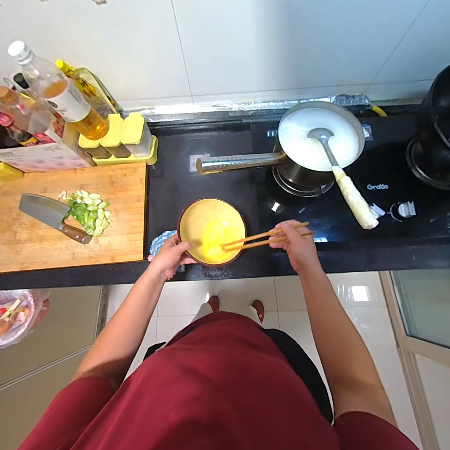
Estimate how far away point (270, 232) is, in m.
0.47
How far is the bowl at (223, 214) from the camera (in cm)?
51.4
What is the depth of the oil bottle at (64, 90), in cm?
52.1
